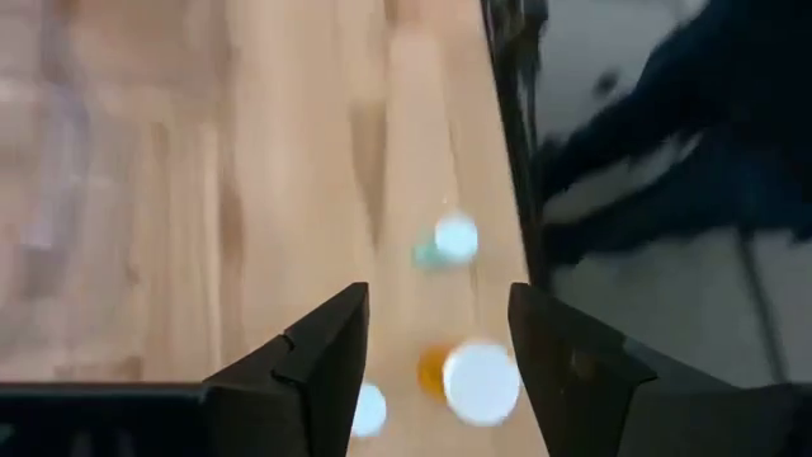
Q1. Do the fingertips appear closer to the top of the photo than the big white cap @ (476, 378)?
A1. yes

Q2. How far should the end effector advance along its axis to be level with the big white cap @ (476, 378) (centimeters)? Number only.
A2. 9.3

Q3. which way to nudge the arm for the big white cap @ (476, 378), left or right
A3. right

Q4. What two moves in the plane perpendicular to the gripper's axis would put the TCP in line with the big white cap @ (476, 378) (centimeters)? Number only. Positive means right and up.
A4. (2.8, -10.2)

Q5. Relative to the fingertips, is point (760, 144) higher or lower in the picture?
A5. higher

